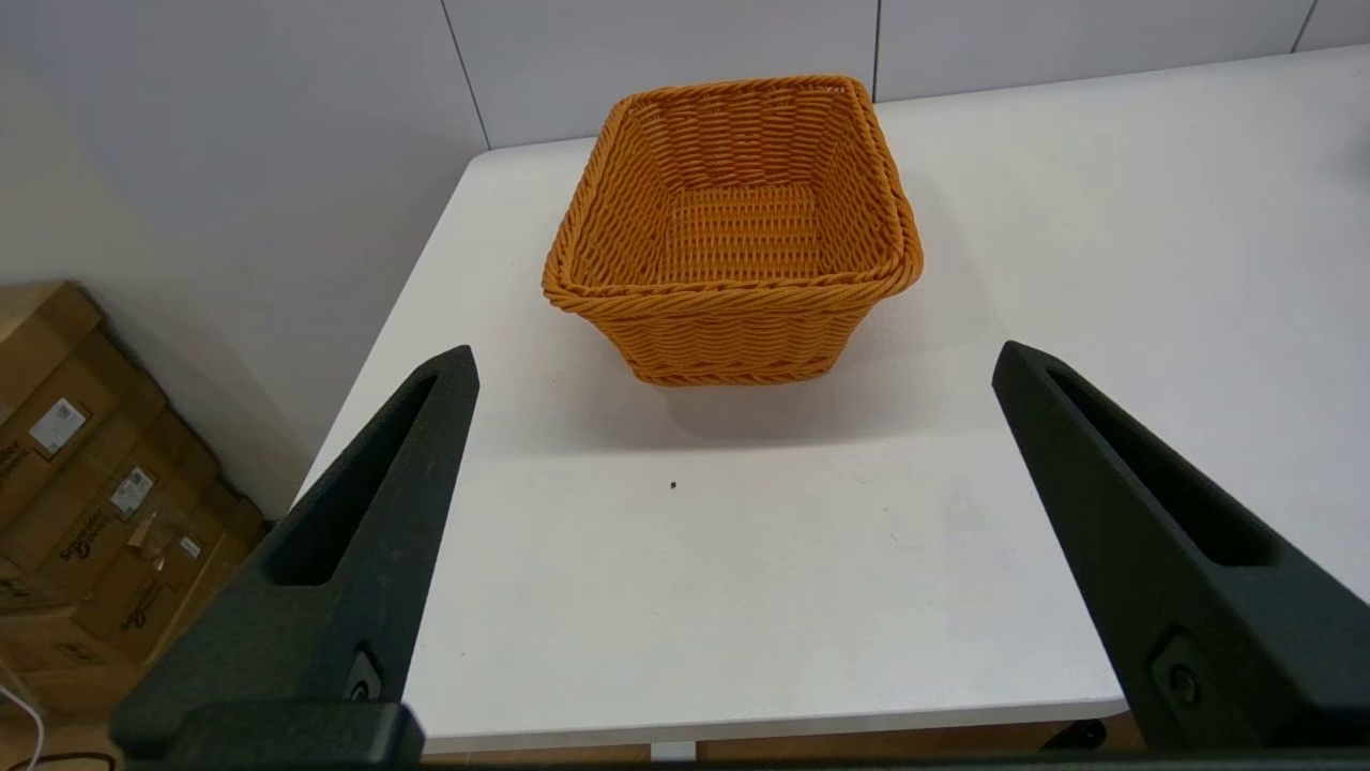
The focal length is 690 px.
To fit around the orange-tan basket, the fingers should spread 19.9 cm.
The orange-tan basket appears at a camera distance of 54.1 cm.
